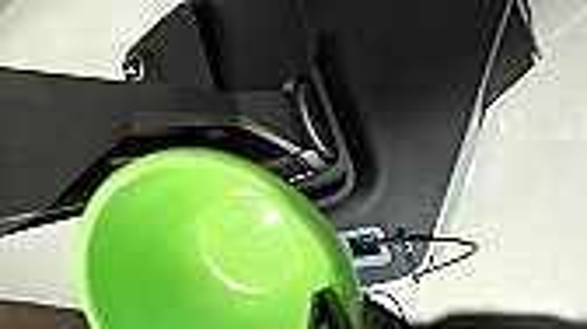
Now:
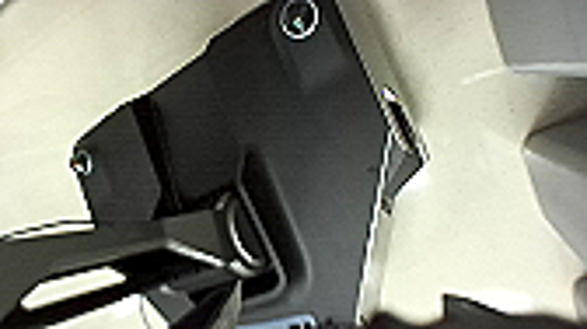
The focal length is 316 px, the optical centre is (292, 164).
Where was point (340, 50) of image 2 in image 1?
out of view
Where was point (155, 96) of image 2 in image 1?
[215, 1]
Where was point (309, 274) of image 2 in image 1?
[382, 179]
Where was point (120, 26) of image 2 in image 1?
out of view
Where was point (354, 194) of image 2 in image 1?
[452, 79]
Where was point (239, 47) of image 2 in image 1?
out of view
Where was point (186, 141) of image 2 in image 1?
[247, 42]
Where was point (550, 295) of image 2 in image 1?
out of view
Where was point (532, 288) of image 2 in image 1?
out of view
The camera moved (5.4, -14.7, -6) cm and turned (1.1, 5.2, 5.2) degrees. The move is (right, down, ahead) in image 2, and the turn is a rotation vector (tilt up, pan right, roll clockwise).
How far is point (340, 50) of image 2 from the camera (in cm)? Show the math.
Match in image 1: out of view, so can't triangulate
Depth ≈ 42.7 cm
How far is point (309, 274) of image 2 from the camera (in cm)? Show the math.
Match in image 1: (382, 179)
Lens distortion: small
Without the rotation = (382, 179) rotated by (-1.1, -5.2, -5.2) degrees = (353, 178)
Shift in y = 178 - 274 = -96 px
Pixels from centre = 178 - 164 = 14 px
Depth = (focal length × move down - pixels from centre × move ahead) / shift = (316 × (-14.7) - 14 × (-6)) / (-96) = (-4645.2 - (-84)) / (-96) = -4561.2 / (-96) = 47.5 cm
